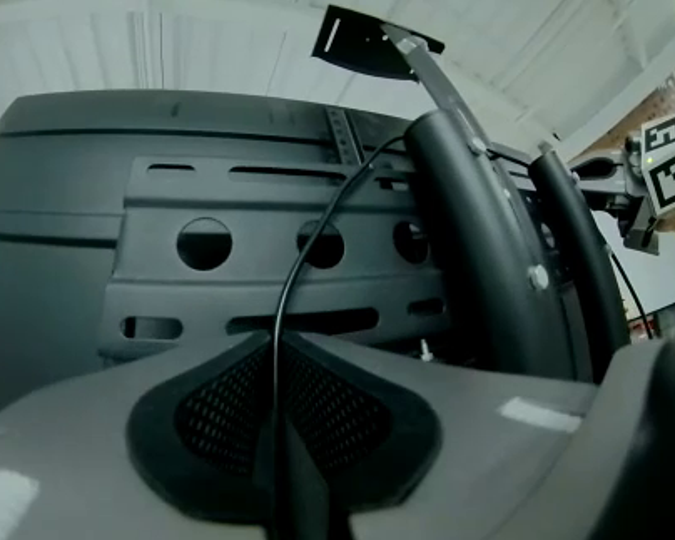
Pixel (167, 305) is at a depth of 10.4 cm.
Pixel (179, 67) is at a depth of 102.3 cm.
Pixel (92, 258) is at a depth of 14.9 cm.
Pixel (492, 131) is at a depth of 238.1 cm.
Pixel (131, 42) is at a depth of 73.5 cm.
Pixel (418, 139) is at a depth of 17.0 cm.
